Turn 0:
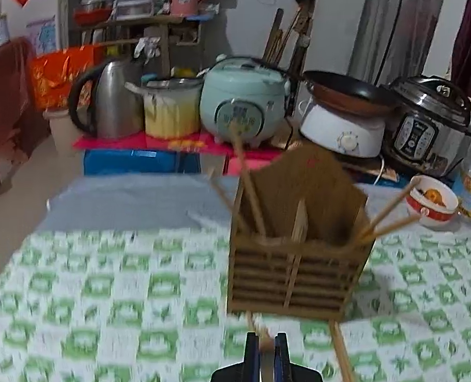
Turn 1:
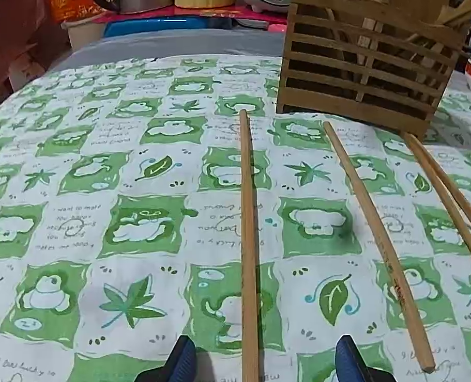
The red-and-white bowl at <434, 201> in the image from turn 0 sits 0.591 meters from the camera.
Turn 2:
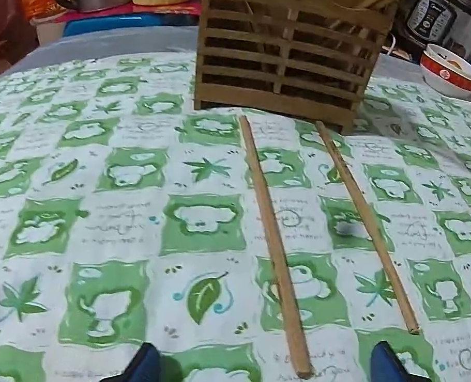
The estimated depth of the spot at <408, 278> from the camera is 0.158 meters.
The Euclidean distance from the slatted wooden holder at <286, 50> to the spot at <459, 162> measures 0.210 meters.
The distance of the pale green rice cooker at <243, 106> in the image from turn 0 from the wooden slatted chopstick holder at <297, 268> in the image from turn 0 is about 0.496 meters.
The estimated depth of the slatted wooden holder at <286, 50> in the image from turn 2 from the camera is 0.235 meters.
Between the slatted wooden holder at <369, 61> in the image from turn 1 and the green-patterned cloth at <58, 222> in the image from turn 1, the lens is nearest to the green-patterned cloth.
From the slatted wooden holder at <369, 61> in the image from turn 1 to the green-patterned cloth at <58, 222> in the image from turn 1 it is 0.250 meters.
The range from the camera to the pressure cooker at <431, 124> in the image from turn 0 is 0.693 meters.
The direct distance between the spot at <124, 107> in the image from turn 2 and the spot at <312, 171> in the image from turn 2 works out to 0.169 meters.
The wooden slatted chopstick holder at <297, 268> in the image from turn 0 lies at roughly 0.316 meters from the camera.
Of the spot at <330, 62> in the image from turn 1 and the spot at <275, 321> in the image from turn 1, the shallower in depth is the spot at <275, 321> in the image from turn 1.
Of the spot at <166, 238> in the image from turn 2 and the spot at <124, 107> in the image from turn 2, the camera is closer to the spot at <166, 238> in the image from turn 2.
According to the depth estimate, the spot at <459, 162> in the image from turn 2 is 0.274 meters from the camera.
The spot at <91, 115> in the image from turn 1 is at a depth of 0.264 meters.
